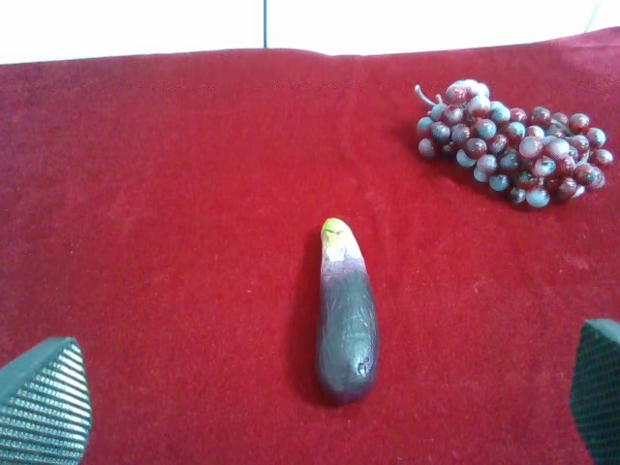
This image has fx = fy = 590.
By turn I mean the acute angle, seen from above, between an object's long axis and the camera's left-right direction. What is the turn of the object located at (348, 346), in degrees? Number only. 88
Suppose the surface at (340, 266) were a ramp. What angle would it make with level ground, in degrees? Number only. 16
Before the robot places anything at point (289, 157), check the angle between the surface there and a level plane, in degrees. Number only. 0
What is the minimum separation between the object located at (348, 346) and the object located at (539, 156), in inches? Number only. 5
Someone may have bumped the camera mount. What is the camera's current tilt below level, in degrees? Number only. 51
